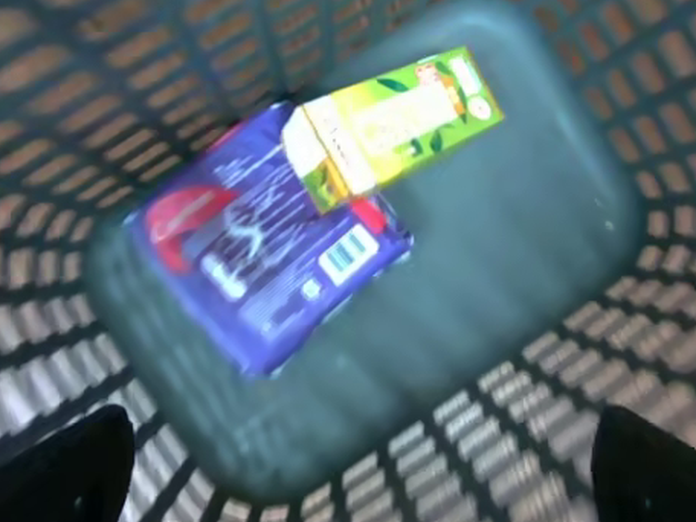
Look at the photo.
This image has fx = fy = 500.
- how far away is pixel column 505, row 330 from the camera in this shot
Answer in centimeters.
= 33.9
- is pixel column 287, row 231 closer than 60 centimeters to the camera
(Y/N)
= Y
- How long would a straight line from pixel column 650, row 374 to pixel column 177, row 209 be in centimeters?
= 26.0
